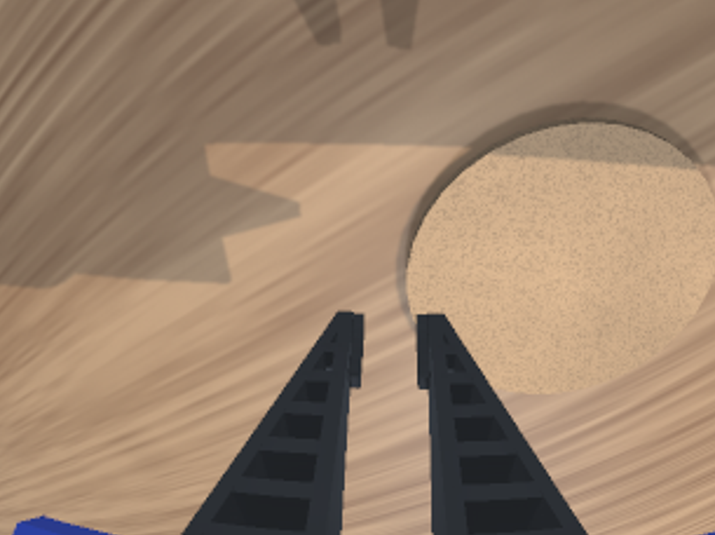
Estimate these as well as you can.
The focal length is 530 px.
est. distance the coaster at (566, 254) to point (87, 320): 6.8 inches
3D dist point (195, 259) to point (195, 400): 2.9 inches
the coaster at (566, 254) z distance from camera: 5.8 inches
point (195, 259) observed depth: 6.5 inches
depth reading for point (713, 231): 5.4 inches
